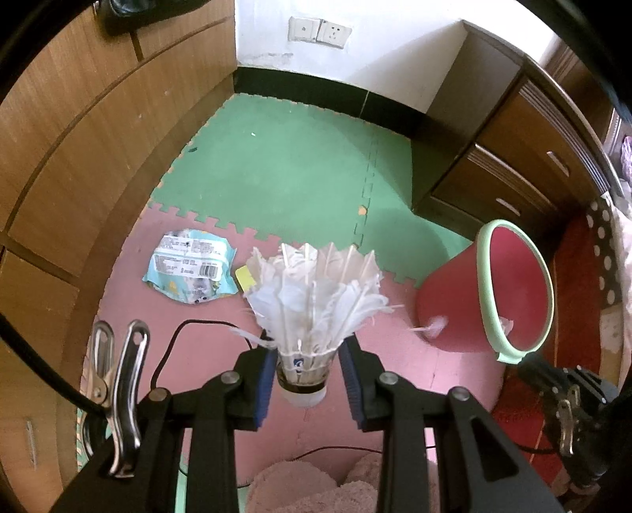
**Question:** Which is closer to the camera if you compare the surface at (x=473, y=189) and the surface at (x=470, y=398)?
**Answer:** The surface at (x=470, y=398)

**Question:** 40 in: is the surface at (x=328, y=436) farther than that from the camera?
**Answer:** No

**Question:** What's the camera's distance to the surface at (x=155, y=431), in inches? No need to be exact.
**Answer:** ~2 in

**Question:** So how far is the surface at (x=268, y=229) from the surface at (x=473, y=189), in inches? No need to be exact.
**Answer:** ~20 in

